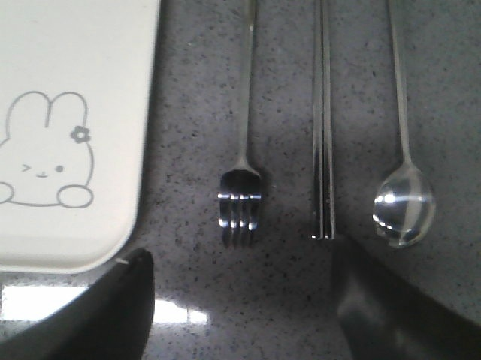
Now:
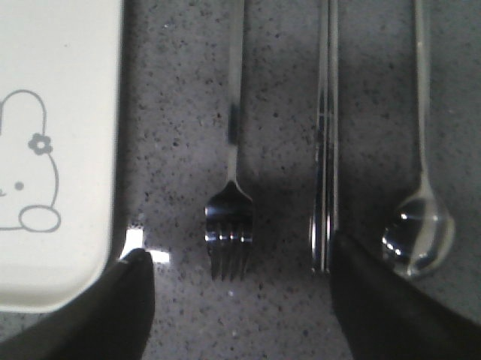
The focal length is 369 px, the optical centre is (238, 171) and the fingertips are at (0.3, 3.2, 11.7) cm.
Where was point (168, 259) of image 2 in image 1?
[185, 232]
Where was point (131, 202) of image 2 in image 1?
[155, 182]
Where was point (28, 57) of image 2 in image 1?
[75, 67]
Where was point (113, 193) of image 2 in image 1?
[140, 174]
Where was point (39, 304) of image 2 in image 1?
[69, 267]
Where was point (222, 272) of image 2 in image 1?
[232, 243]
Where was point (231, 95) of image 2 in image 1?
[241, 95]
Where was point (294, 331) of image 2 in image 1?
[298, 295]
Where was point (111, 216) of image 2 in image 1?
[138, 194]
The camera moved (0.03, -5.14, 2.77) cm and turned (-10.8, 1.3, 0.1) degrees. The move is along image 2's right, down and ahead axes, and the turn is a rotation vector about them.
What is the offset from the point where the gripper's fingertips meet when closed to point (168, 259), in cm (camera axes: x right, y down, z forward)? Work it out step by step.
Match in image 1: (185, 232)
Lens distortion: small
With the camera's turn undone = (185, 232) rotated by (10.8, -1.3, -0.1) degrees = (177, 162)
Disparity in y = 162 − 259 = -97 px
Pixels from centre = 162 − 171 = -9 px
Depth = (focal length × move down − pixels from centre × move ahead) / disparity = (369 × (-5.14) − (-9) × 2.77) / (-97) = (-1896.66 − (-24.93)) / (-97) = -1871.73 / (-97) = 19.3 cm
Right of the camera = (x − centre x) × depth / focal length = (168 − 238) × 19.3 / 369 = -3.7 cm
Down from the camera = (y − centre y) × depth / focal length = (259 − 171) × 19.3 / 369 = 4.6 cm
From the fingertips = (right, down, depth) − fingertips = (-3.7, 4.6, 19.3) − (0.3, 3.2, 11.7) = (-4.0, 1.4, 7.6) cm
Would closing now pinch that exact spot? no
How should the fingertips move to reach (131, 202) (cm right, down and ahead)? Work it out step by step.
Match in image 1: (155, 182)
Lens distortion: small
With the camera's turn undone = (155, 182) rotated by (10.8, -1.3, -0.1) degrees = (145, 112)
Disparity in y = 112 − 202 = -90 px
Pixels from centre = 112 − 171 = -59 px
Depth = (focal length × move down − pixels from centre × move ahead) / disparity = (369 × (-5.14) − (-59) × 2.77) / (-90) = (-1896.66 − (-163.43)) / (-90) = -1733.23 / (-90) = 19.3 cm
Right of the camera = (x − centre x) × depth / focal length = (131 − 238) × 19.3 / 369 = -5.6 cm
Down from the camera = (y − centre y) × depth / focal length = (202 − 171) × 19.3 / 369 = 1.6 cm
From the fingertips = (right, down, depth) − fingertips = (-5.6, 1.6, 19.3) − (0.3, 3.2, 11.7) = (-5.9, -1.6, 7.6) cm
Would closing now pinch that exact spot? no
